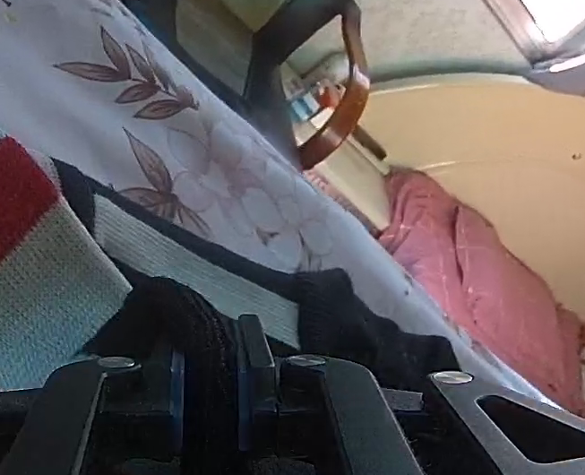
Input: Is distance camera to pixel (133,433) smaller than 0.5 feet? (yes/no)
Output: Yes.
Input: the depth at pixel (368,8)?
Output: 5.1 feet.
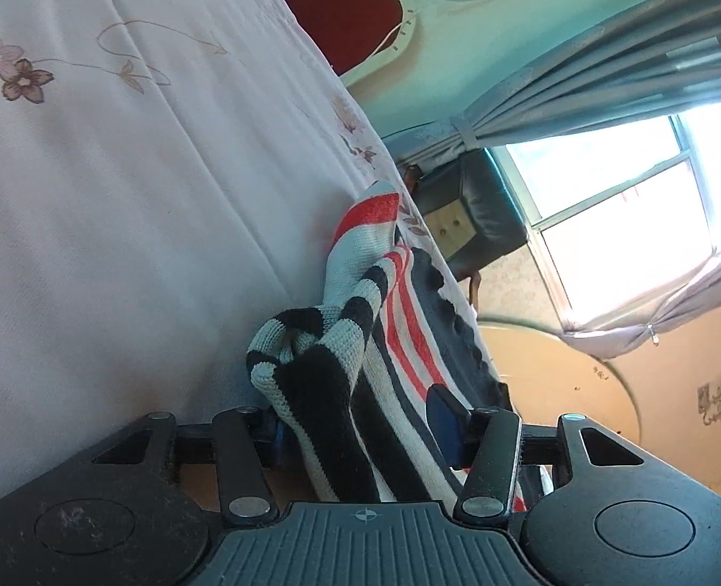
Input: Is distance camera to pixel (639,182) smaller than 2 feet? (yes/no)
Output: No.
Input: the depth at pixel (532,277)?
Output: 5.5 feet.
